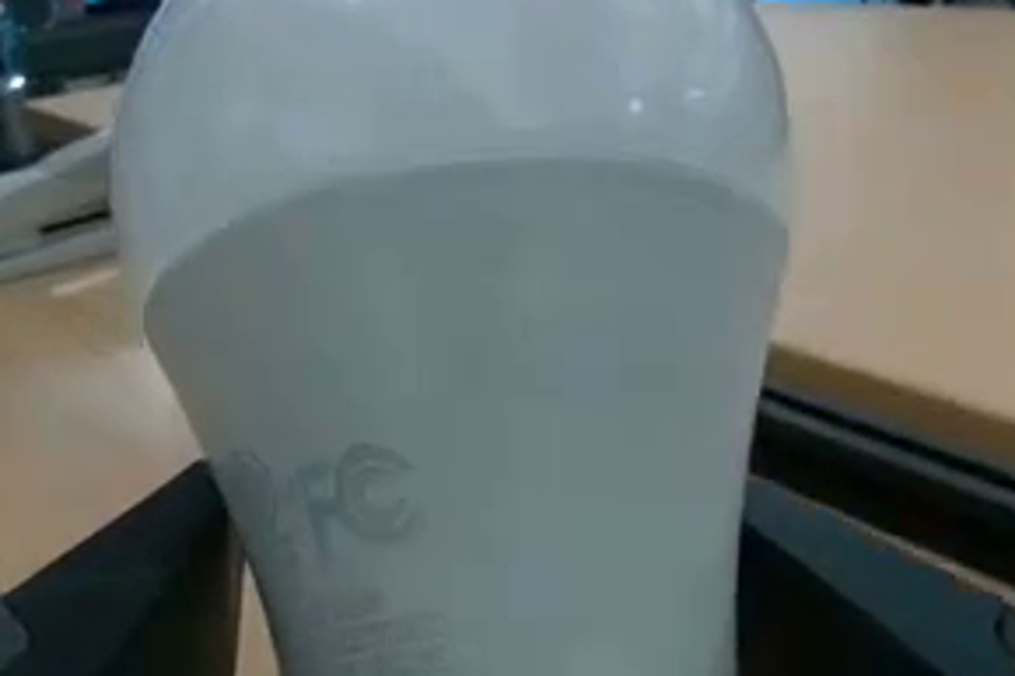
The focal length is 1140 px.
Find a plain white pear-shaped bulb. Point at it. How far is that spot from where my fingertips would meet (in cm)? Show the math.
Where the fingertips would meet: pixel (458, 493), depth ≈ 10.9 cm
Plain white pear-shaped bulb: pixel (446, 299), depth ≈ 7.6 cm
Ahead = object depth − fingertip depth = 7.6 − 10.9 = -3.3 cm
Right of the fingertips ≈ -0.4 cm
Down from the fingertips ≈ -1.8 cm
Total distance = √(ahead² + right² + down²) = √((-3.3)² + (-0.4)² + (-1.8)²) = 3.8 cm
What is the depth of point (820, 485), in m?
0.28
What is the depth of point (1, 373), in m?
0.41
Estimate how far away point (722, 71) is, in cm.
8.1
